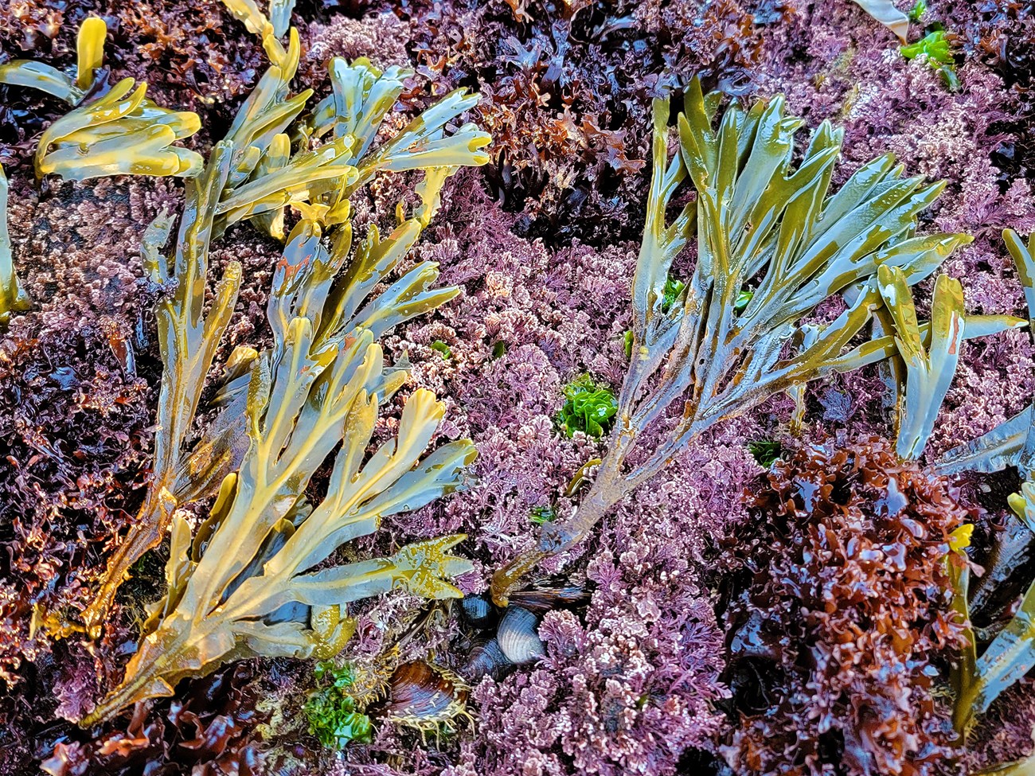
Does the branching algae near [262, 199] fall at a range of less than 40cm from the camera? Yep.
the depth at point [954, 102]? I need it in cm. About 29.1cm from the camera.
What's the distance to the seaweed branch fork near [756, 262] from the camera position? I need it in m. Close to 0.252m.
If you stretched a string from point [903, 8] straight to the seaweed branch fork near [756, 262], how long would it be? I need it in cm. I'd say 16.0cm.
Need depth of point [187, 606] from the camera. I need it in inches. Its depth is about 8.2in.
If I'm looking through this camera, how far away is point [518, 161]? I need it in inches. 10.7in, roughly.
